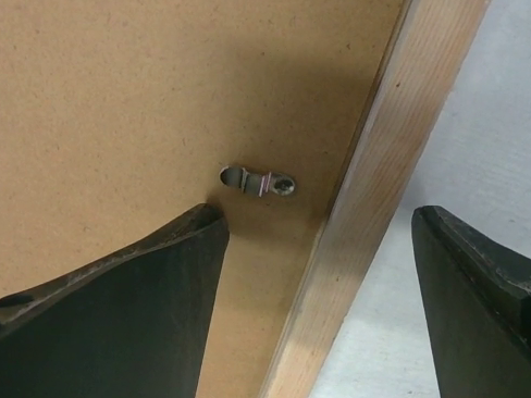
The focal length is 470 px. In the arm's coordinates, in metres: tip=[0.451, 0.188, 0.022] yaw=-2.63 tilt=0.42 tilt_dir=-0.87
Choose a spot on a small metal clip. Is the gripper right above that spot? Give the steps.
Small metal clip: pixel (258, 182)
Going straight down, the gripper lands at: (317, 205)
Offset right in the picture ≈ -0.018 m
Offset up in the picture ≈ 0.008 m
Picture right, in the arm's axes = (cos(yaw), sin(yaw)) = (cos(-2.63), sin(-2.63)) = (-0.872, -0.490)
Picture up, in the arm's axes = (-sin(yaw), cos(yaw)) = (0.490, -0.872)
Move = offset right * picture right + offset up * picture up = -0.018 * (-0.872, -0.490) + 0.008 * (0.490, -0.872) = (0.020, 0.002) m
Target = tip + move = (0.451, 0.188) + (0.020, 0.002) = (0.471, 0.190) m
Distance to move = sqrt(0.020^2 + 0.002^2) = 0.02010 m
Lined up (within 0.02 m)? 0.02010 >= 0.02, so no
